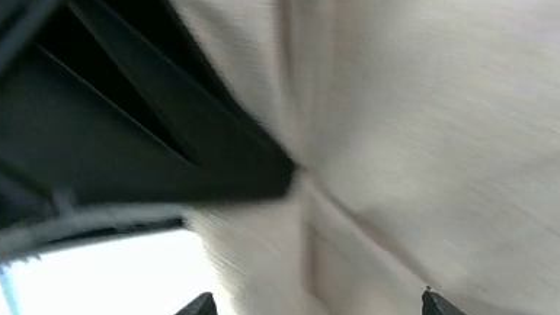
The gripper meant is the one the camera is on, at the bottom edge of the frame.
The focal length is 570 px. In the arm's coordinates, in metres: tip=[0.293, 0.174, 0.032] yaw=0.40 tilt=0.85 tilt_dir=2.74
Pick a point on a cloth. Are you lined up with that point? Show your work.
Cloth: pixel (522, 83)
Going straight down, the gripper lands at: (372, 278)
Error right in the image ≈ 0.040 m
Error up in the image ≈ 0.057 m
Image right, in the arm's axes = (cos(yaw), sin(yaw)) = (cos(0.40), sin(0.40)) = (0.921, 0.389)
Image up, in the arm's axes = (-sin(yaw), cos(yaw)) = (-0.389, 0.921)
Move = error right × image right + error up × image up = 0.040 × (0.921, 0.389) + 0.057 × (-0.389, 0.921) = (0.015, 0.068) m
Goal = tip + move = (0.293, 0.174) + (0.015, 0.068) = (0.308, 0.242) m
Length of the move = √(0.015² + 0.068²) = 0.070 m
Lined up (within 0.02 m)? 0.070 ≥ 0.02, so no
